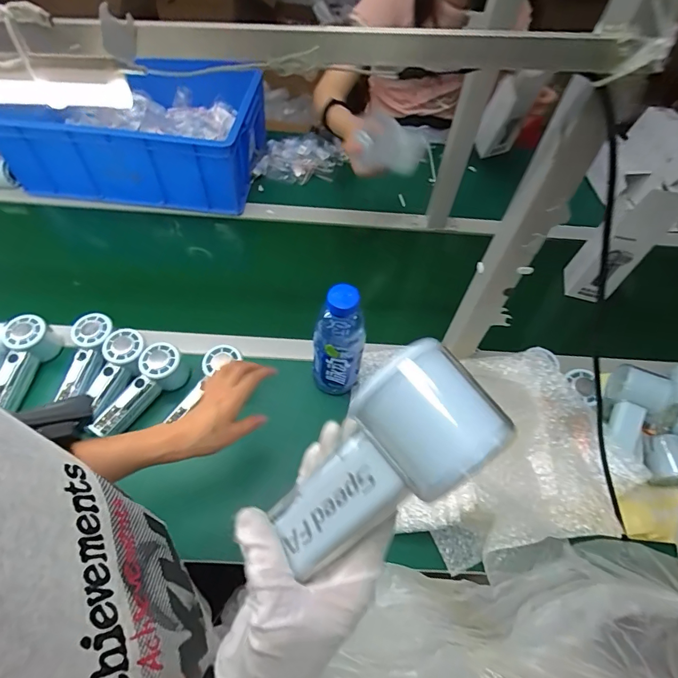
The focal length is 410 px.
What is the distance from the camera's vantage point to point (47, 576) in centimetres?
19.8

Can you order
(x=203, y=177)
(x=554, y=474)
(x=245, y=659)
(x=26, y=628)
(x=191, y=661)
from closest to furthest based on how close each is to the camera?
(x=26, y=628), (x=245, y=659), (x=191, y=661), (x=554, y=474), (x=203, y=177)

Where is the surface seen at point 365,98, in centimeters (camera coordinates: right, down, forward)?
(6.9, -62.7, 107.0)

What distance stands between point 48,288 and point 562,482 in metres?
0.946

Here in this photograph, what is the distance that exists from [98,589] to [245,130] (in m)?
0.794

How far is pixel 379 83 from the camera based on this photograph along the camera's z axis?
1009 millimetres

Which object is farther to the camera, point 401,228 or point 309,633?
point 401,228

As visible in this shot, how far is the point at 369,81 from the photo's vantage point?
1023mm

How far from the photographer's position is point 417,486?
7.59 inches

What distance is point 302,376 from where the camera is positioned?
2.194 ft

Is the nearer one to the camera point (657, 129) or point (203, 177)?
point (203, 177)

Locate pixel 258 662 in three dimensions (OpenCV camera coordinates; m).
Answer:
(-0.038, 0.155, 0.196)

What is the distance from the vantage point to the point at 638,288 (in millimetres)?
995

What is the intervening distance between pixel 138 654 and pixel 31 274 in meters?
0.853

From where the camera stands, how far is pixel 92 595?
21.0 cm

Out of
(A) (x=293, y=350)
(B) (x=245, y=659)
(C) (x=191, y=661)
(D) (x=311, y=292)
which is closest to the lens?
(B) (x=245, y=659)

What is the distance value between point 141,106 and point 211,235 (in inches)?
14.42

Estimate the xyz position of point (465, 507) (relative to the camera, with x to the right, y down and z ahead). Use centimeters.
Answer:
(15.3, 20.5, 49.9)

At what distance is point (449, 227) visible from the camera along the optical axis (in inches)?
34.83

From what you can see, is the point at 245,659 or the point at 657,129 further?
the point at 657,129

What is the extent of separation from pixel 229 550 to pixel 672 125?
1208mm

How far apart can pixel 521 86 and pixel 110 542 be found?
0.899m

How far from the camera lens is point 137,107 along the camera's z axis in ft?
3.045
